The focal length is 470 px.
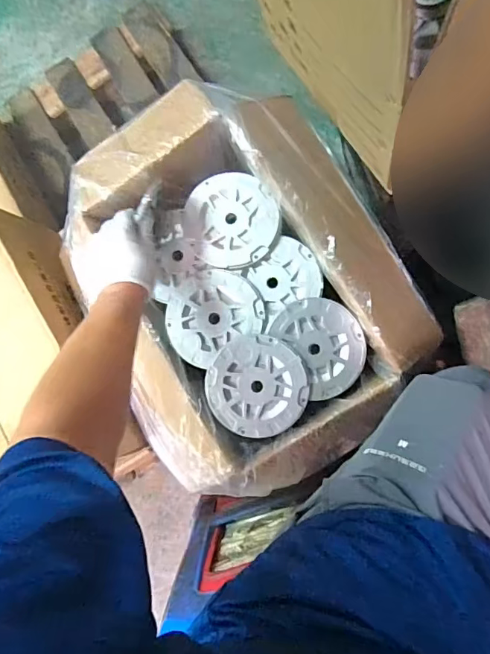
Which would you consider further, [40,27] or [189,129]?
[40,27]

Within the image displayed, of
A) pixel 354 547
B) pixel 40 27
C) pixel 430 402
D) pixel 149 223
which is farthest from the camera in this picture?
pixel 40 27

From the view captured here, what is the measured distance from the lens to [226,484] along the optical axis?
0.641m

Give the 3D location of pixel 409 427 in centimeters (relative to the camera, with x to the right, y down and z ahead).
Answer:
(17.3, 10.5, 49.4)

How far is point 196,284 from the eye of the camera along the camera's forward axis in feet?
2.190

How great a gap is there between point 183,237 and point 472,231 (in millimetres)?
468

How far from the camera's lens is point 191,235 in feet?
2.228

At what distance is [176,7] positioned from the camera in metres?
1.250

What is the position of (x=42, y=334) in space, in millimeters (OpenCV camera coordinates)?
(-288, 11, 670)

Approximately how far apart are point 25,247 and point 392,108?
0.852 m

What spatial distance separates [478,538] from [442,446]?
0.283ft

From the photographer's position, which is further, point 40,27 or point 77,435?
point 40,27

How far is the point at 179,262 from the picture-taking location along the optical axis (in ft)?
2.239

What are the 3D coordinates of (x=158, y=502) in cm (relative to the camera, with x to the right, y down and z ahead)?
(-22.0, 44.9, 120.4)

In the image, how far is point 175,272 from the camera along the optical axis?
0.685 m

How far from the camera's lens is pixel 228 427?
25.28 inches

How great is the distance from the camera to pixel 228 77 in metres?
1.236

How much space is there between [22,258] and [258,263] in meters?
0.360

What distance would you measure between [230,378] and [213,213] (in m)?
0.235

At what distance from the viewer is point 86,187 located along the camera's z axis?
677 millimetres

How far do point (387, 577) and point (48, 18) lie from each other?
5.199ft

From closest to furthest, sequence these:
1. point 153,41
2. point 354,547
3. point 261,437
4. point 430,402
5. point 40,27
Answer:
point 354,547, point 430,402, point 261,437, point 153,41, point 40,27

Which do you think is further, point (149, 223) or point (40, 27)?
point (40, 27)
